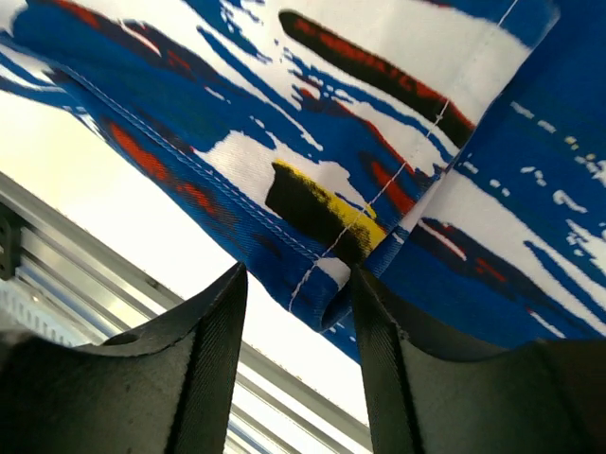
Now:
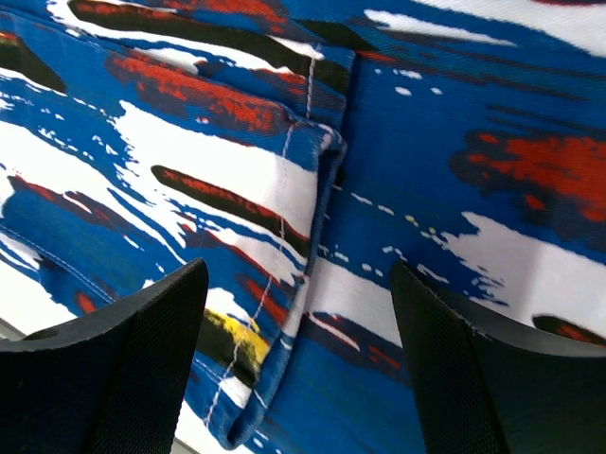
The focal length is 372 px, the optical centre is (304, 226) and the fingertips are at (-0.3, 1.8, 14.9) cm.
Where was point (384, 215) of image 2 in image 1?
[542, 132]
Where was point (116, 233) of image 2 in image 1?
[194, 83]
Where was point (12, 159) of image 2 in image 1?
out of view
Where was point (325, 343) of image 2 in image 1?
[429, 248]
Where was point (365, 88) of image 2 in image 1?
out of view
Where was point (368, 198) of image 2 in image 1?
[532, 110]
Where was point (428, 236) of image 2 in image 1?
[582, 163]
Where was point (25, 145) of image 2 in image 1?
out of view
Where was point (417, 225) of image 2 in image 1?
[575, 148]
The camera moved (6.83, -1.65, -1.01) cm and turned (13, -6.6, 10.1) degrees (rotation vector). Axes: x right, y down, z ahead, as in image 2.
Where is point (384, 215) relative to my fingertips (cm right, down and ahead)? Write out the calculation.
Match in image 1: (542, 132)
Lens distortion: small
Corrected for the turn = (542, 132) rotated by (-13, 6.6, -10.1) degrees = (580, 169)
Disparity in x = 580 - 384 = 196 px
Pixels from centre = 580 - 304 = 276 px
Depth = (focal length * move right - pixels from centre * move ahead) / disparity = (372 * 6.83 - 276 * (-1.01)) / 196 = (2540.76 - (-278.76)) / 196 = 2819.52 / 196 = 14.4 cm
Right of the camera = (x - centre x) * depth / focal length = (384 - 304) * 14.4 / 372 = 3.1 cm
Down from the camera = (y - centre y) * depth / focal length = (215 - 226) * 14.4 / 372 = -0.4 cm
From the fingertips = (right, down, depth) - fingertips = (3.1, -0.4, 14.4) - (-0.3, 1.8, 14.9) = (3.4, -2.2, -0.5) cm
Between the fingers? no
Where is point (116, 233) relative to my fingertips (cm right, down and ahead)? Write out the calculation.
Match in image 1: (194, 83)
Lens distortion: small
Corrected for the turn = (194, 83) rotated by (-13, 6.6, -10.1) degrees = (229, 192)
Disparity in x = 229 - 116 = 113 px
Pixels from centre = 229 - 304 = -75 px
Depth = (focal length * move right - pixels from centre * move ahead) / disparity = (372 * 6.83 - (-75) * (-1.01)) / 113 = (2540.76 - 75.75) / 113 = 2465.01 / 113 = 21.8 cm
Right of the camera = (x - centre x) * depth / focal length = (116 - 304) * 21.8 / 372 = -11.0 cm
Down from the camera = (y - centre y) * depth / focal length = (233 - 226) * 21.8 / 372 = 0.4 cm
From the fingertips = (right, down, depth) - fingertips = (-11.0, 0.4, 21.8) - (-0.3, 1.8, 14.9) = (-10.7, -1.4, 6.9) cm
Between the fingers? no
